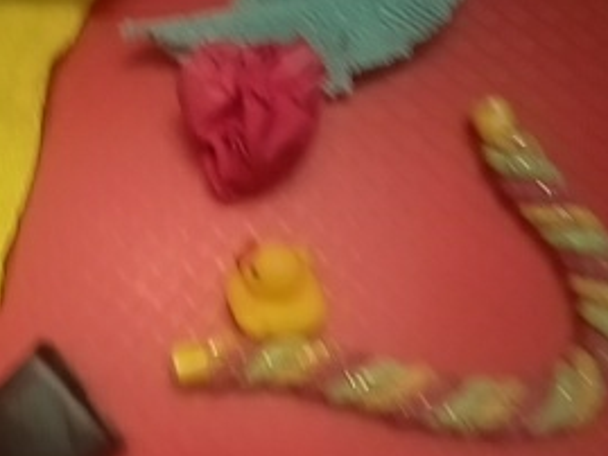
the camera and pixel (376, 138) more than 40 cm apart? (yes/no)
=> no
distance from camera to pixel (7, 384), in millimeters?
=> 215 mm or so.
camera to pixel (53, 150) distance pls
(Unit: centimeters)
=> 26.1 cm from the camera.
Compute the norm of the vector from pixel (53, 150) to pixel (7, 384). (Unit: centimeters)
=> I'd say 8.9 cm.
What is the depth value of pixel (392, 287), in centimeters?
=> About 26.2 cm from the camera.
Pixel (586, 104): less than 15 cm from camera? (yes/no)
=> no
